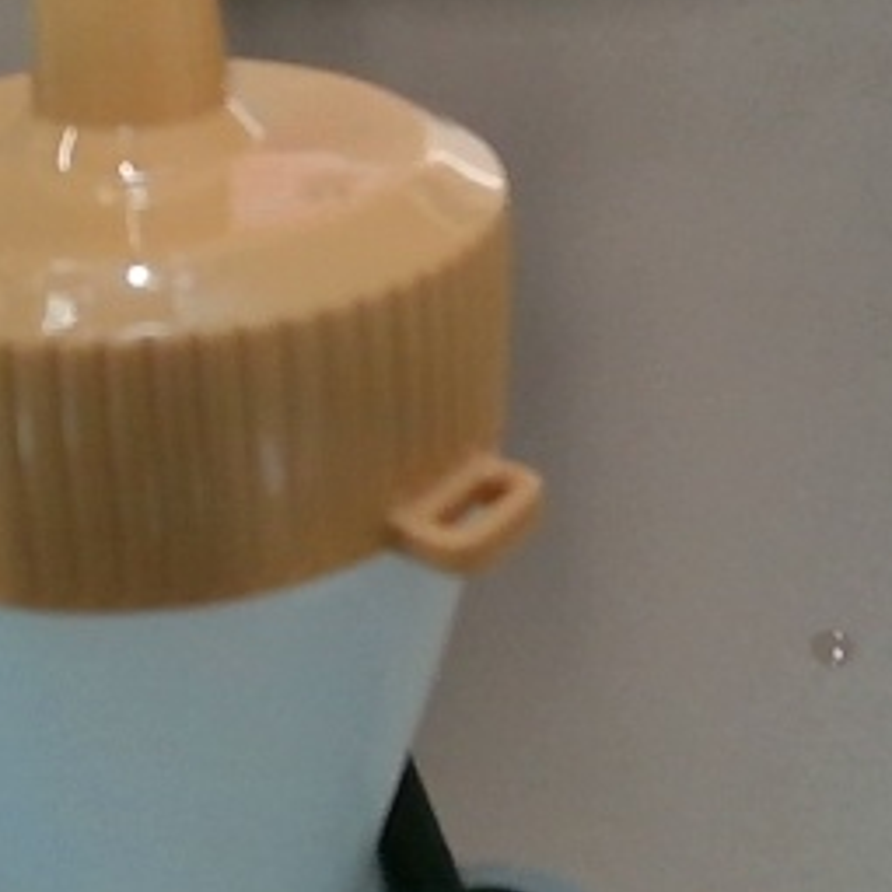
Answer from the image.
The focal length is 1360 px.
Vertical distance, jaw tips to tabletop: 162mm
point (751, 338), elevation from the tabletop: 0mm
